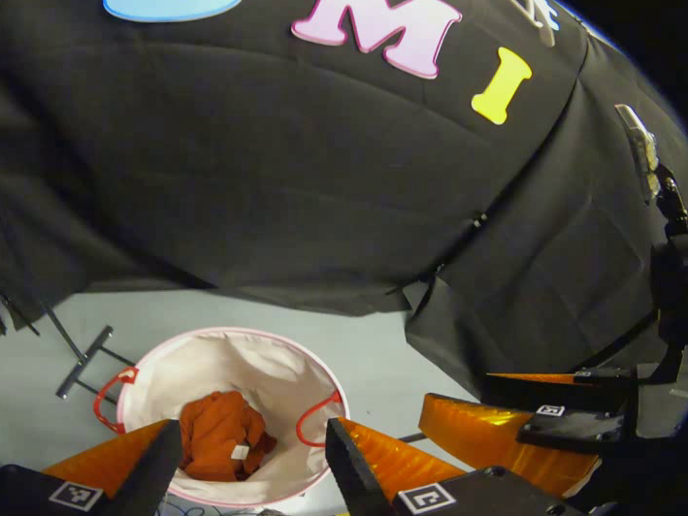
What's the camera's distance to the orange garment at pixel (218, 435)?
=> The camera is 0.475 metres from the orange garment at pixel (218, 435).
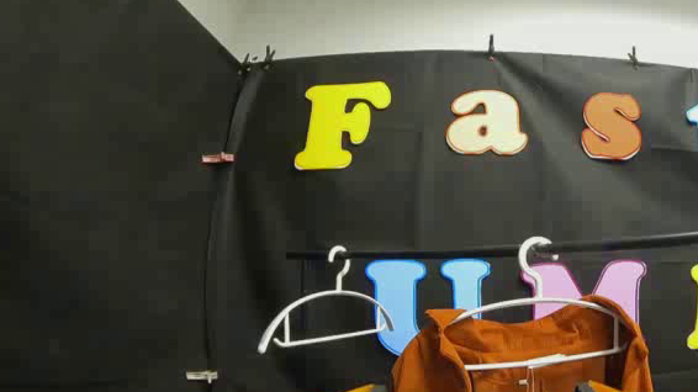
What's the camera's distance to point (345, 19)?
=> The camera is 1.994 metres from point (345, 19).
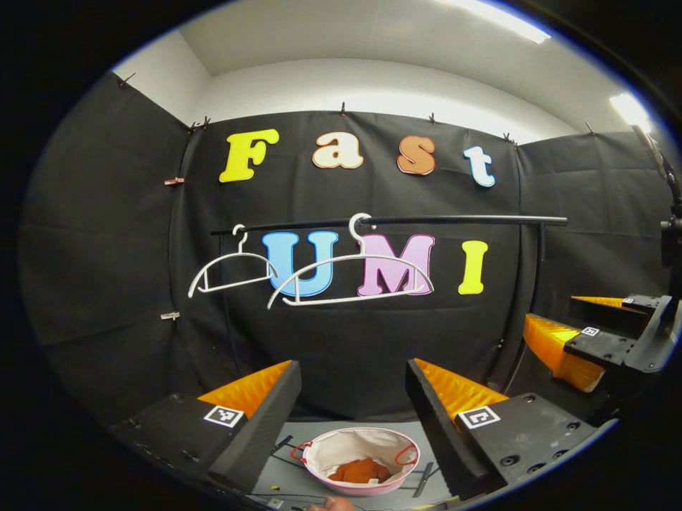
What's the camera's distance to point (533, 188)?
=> The camera is 0.932 metres from point (533, 188).
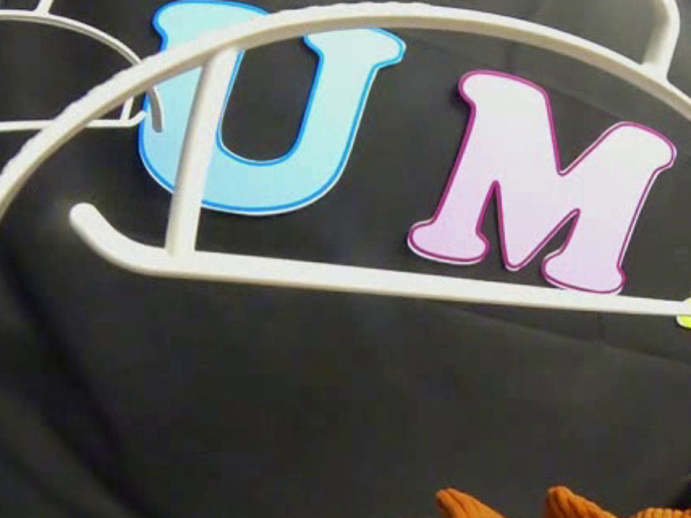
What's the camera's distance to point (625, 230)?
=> The camera is 0.710 metres from point (625, 230).
